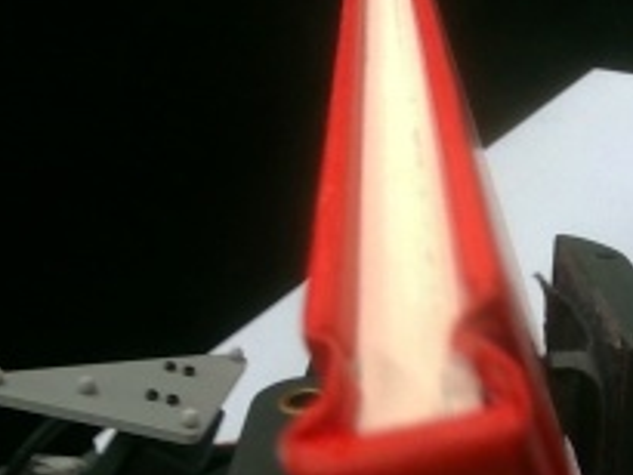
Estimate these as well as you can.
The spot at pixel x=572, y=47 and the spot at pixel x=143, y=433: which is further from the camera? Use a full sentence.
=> Comparing the spot at pixel x=572, y=47 with the spot at pixel x=143, y=433, the object at greater depth is the spot at pixel x=572, y=47.
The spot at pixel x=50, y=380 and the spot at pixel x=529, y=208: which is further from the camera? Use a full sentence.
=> Comparing the spot at pixel x=50, y=380 with the spot at pixel x=529, y=208, the object at greater depth is the spot at pixel x=529, y=208.
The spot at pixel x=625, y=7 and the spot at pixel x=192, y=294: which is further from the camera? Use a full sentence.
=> Comparing the spot at pixel x=625, y=7 with the spot at pixel x=192, y=294, the object at greater depth is the spot at pixel x=625, y=7.
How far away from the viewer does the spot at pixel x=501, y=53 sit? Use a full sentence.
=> The photo places the spot at pixel x=501, y=53 at a depth of 134.9cm.
